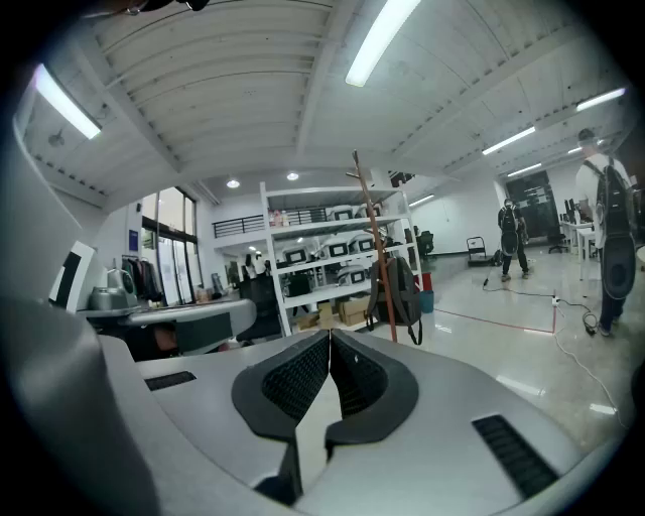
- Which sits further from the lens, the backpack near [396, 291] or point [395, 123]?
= point [395, 123]
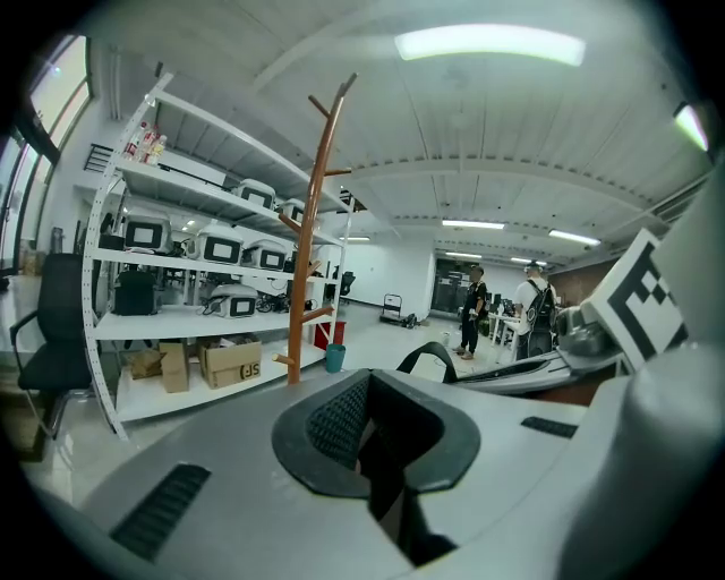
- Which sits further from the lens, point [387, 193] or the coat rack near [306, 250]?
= point [387, 193]
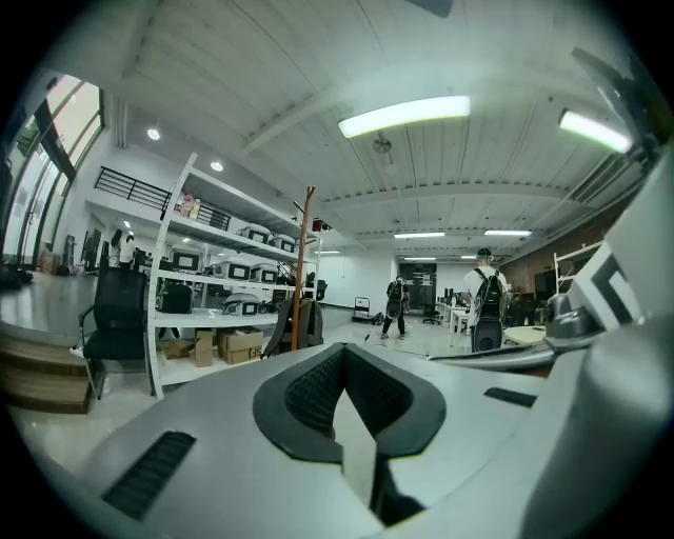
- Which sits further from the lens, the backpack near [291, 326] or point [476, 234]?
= point [476, 234]
